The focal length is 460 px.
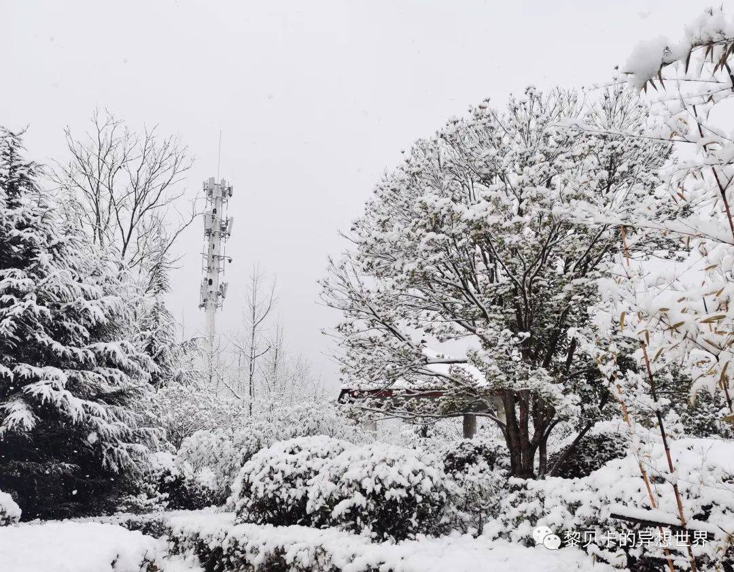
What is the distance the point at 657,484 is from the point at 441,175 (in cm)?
526

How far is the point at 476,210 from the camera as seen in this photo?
5.71 m

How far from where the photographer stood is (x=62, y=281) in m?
8.94

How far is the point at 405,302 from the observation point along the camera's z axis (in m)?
7.89

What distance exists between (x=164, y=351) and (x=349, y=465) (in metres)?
11.5

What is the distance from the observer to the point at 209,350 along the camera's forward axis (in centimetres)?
2056

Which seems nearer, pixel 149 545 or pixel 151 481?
pixel 149 545

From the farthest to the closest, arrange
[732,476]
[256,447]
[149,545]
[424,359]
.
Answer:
[256,447] > [424,359] > [149,545] > [732,476]

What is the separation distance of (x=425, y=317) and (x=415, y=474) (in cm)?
281

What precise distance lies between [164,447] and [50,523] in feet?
22.3

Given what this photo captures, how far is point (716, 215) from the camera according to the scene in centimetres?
192

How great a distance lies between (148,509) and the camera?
1041cm

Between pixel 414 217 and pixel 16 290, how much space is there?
7.65 m

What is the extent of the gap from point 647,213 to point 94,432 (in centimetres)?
994

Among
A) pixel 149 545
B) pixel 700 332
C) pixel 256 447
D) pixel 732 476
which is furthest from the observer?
pixel 256 447

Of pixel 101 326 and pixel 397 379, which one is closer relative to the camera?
pixel 397 379

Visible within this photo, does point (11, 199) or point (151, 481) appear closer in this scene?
point (11, 199)

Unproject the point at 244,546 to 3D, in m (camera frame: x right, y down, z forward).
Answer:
(-1.64, 3.47, 6.16)

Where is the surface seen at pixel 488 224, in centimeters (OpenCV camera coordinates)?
(153, -78, 581)

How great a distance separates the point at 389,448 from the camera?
6094mm

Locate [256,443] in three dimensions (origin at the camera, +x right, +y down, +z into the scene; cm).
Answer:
(-218, 312, 912)

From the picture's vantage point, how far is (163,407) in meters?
14.0

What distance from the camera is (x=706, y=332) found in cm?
158
